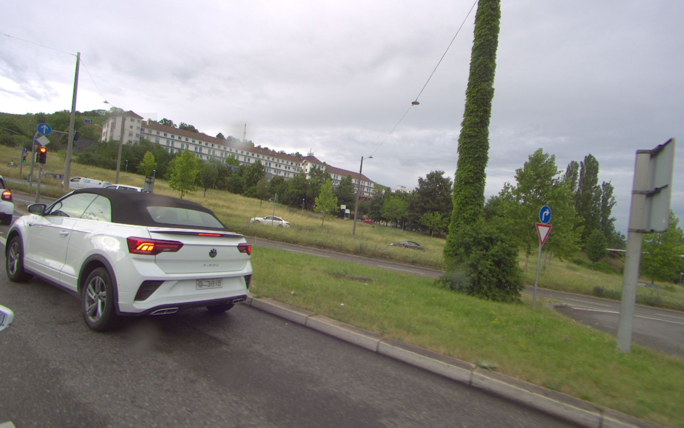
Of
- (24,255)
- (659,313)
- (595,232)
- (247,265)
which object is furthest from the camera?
(595,232)

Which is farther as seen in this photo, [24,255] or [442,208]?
[442,208]

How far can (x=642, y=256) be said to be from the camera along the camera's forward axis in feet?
22.1

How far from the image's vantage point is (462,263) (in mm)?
12782

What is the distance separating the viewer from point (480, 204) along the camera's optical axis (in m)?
12.6

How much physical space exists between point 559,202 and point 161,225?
98.6 feet

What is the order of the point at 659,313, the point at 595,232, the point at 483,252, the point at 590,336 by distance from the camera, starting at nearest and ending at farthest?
the point at 590,336 < the point at 483,252 < the point at 659,313 < the point at 595,232

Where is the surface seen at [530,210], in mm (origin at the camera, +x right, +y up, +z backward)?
(16784, 1155, -31582)

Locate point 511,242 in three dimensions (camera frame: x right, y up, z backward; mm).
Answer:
(6063, -667, -12670)

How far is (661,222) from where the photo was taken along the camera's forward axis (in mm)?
6226

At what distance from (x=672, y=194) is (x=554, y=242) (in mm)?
27021

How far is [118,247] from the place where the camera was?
3.68 m

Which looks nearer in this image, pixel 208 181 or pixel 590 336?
pixel 590 336

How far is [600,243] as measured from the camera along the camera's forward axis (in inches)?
2838

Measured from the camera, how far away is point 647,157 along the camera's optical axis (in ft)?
21.9

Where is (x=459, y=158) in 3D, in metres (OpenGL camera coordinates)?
(4.36, 2.36, -13.26)

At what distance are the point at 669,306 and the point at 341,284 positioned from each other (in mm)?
31181

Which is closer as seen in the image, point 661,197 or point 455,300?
point 661,197

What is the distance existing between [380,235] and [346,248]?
29.4m

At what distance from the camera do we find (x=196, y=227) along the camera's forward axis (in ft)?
14.2

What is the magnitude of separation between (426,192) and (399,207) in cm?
1198

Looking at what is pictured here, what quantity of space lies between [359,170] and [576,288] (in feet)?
93.7

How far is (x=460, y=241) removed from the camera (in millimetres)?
12383
